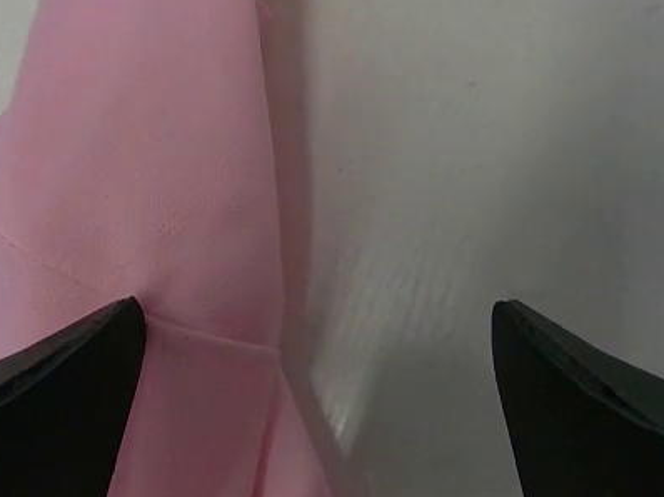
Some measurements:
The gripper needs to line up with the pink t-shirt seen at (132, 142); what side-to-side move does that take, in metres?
Left: 0.048 m.

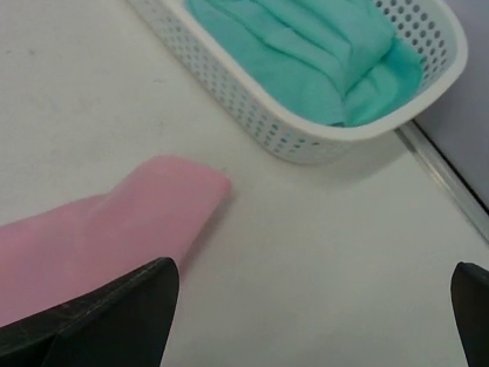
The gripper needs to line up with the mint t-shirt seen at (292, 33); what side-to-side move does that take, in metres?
Left: 0.016 m.

